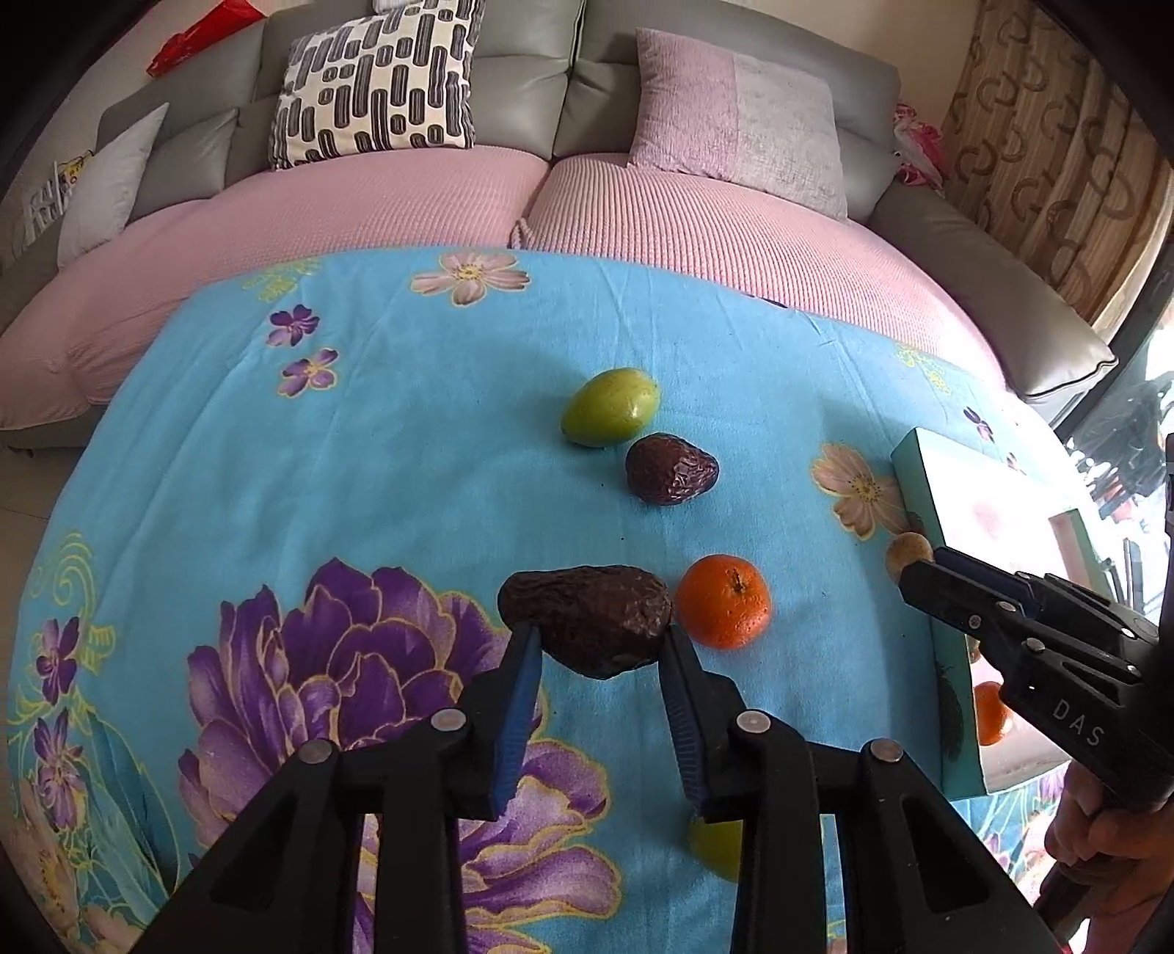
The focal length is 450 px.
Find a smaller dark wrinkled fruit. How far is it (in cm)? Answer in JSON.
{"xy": [672, 470], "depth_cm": 19.8}
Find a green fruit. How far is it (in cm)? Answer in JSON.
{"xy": [610, 408], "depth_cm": 21.1}
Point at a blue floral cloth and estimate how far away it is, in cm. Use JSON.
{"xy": [412, 456], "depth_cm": 20.4}
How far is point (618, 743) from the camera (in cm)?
15.2
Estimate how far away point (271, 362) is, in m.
0.22
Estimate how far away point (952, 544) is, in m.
0.23
